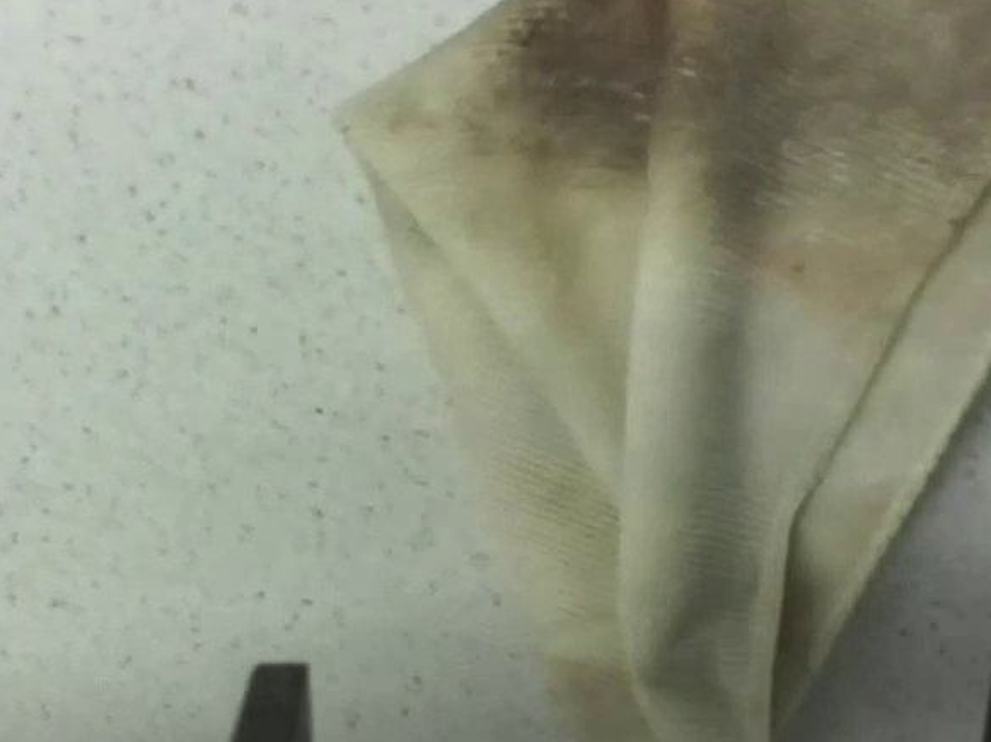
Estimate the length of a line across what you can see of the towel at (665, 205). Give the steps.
Actual size ≈ 13.3 cm
Edges: (424, 57), (979, 398)
Size in pixels = √((979 − 424)² + (398 − 57)²) = 651 px
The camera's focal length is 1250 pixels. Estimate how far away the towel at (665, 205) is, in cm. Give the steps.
Depth = focal length × actual size / size in pixels = 1250 × 13.3 / 651 = 25.5 cm
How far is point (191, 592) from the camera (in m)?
0.325
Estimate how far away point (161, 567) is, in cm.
32.4
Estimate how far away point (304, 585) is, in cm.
31.7
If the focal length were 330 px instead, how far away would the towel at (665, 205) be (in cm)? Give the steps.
Depth = focal length × actual size / size in pixels = 330 × 13.3 / 651 = 6.7 cm
